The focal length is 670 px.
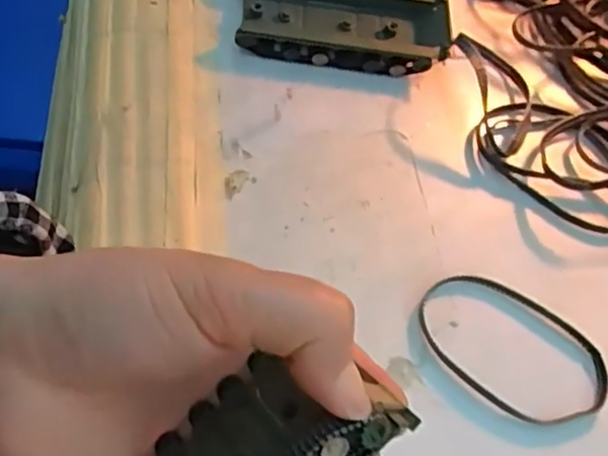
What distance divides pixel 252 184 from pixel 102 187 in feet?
0.209

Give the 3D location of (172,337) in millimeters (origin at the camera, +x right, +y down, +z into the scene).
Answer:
(-33, 27, 168)

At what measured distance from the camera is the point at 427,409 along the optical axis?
262 mm

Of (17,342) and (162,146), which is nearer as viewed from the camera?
(17,342)

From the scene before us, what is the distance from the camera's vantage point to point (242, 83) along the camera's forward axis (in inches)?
12.07

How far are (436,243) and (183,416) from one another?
134 mm

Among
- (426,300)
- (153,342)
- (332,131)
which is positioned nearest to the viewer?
(153,342)

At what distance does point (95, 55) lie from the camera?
0.953 feet

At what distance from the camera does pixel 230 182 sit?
28.4 centimetres

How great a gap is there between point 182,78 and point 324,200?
0.277 ft

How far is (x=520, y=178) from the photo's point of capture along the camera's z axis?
1.028 feet

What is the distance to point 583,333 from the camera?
11.25 inches

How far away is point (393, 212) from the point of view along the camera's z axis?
0.968ft

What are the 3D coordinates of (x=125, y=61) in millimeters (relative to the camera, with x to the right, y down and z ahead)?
(-80, -75, 287)

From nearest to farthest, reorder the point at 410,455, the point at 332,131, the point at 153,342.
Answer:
the point at 153,342 → the point at 410,455 → the point at 332,131

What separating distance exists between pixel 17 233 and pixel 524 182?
217mm

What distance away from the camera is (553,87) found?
347mm

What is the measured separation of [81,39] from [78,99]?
0.129 ft

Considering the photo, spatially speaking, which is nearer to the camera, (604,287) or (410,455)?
(410,455)

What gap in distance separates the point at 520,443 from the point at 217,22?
218 mm

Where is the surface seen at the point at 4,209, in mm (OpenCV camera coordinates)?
(-90, -5, 191)

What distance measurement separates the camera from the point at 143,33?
0.298 meters

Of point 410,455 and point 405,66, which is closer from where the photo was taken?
point 410,455
